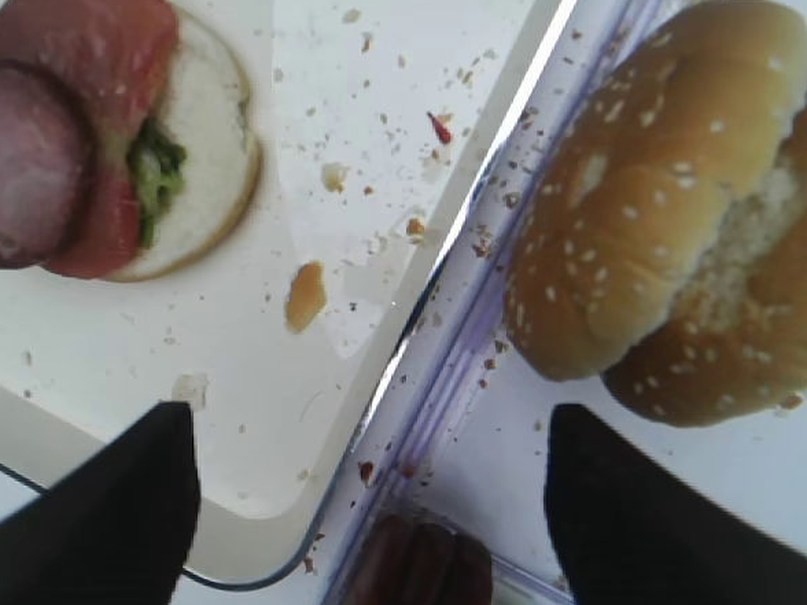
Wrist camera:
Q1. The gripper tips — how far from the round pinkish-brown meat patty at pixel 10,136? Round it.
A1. 14cm in a straight line.

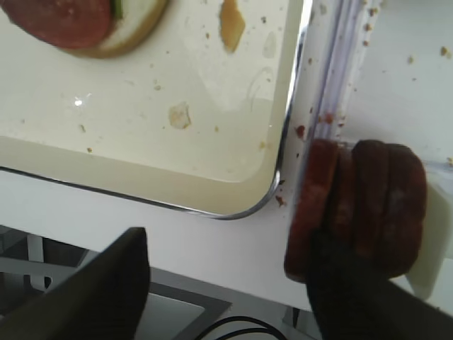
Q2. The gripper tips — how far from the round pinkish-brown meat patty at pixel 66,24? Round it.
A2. 12cm in a straight line.

